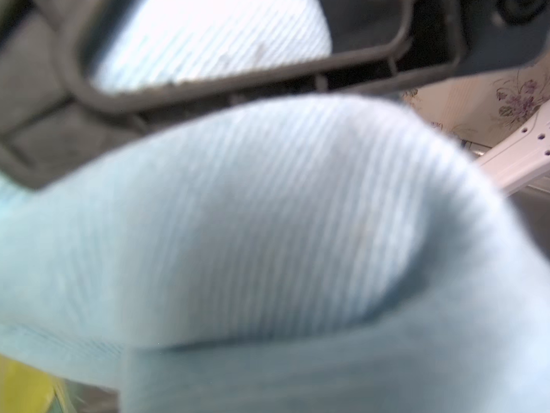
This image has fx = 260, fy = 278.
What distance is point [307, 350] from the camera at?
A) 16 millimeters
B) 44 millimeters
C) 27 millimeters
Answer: B
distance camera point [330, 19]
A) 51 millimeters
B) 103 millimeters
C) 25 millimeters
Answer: A
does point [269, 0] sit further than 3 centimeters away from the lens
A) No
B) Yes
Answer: B
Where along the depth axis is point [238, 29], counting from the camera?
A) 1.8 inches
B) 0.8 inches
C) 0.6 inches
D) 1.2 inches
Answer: A
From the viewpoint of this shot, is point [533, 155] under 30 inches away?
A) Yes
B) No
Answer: A
